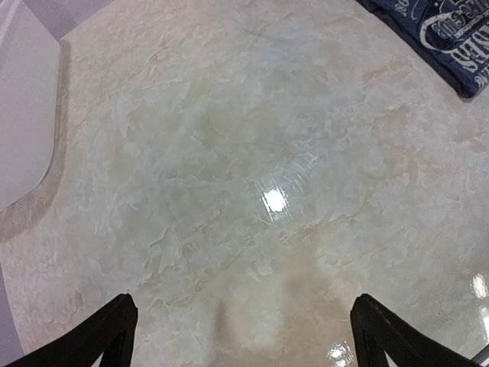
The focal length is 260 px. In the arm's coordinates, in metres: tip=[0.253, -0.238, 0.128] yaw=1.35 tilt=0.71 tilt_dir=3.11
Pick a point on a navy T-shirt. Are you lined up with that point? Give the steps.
Navy T-shirt: at (447, 49)
Spot straight below the gripper: (266, 277)
Error right in the image ~ 0.222 m
Error up in the image ~ 0.228 m
Image right, in the arm's axes = (cos(yaw), sin(yaw)) = (cos(1.35), sin(1.35)) = (0.219, 0.976)
Image up, in the arm's axes = (-sin(yaw), cos(yaw)) = (-0.976, 0.219)
Move = error right * image right + error up * image up = 0.222 * (0.219, 0.976) + 0.228 * (-0.976, 0.219) = (-0.174, 0.267) m
Target = tip + move = (0.253, -0.238) + (-0.174, 0.267) = (0.079, 0.029) m
Length of the move = sqrt((-0.174)**2 + 0.267**2) = 0.319 m
Lined up (within 0.02 m)? 0.319 >= 0.02, so no
